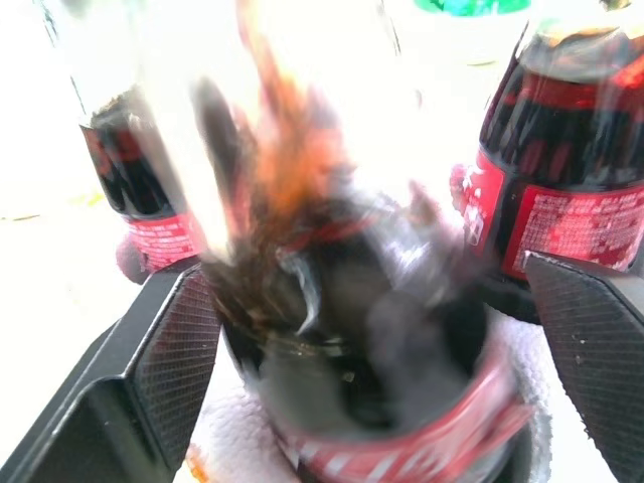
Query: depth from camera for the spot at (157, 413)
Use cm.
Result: 6 cm.
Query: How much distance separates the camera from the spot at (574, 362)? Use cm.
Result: 8 cm.
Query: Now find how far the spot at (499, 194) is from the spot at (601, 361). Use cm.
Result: 6 cm.
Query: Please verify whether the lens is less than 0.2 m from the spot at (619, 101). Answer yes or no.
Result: Yes.
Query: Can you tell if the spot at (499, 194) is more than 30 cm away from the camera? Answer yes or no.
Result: No.
